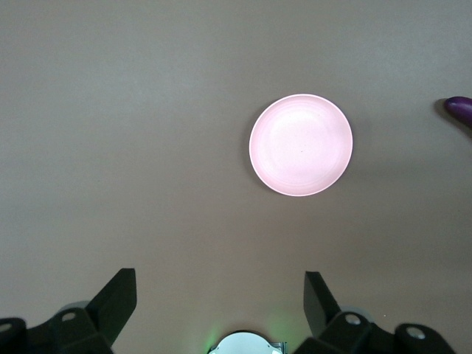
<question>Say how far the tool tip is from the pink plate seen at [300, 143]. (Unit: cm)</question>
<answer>Estimated at 44.6 centimetres.</answer>
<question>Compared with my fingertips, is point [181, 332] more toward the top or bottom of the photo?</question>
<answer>Point [181, 332] is nearer the bottom of the photo than the fingertips.</answer>
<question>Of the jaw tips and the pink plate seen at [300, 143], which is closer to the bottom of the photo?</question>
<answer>The jaw tips are closer to the bottom edge than the pink plate seen at [300, 143].</answer>
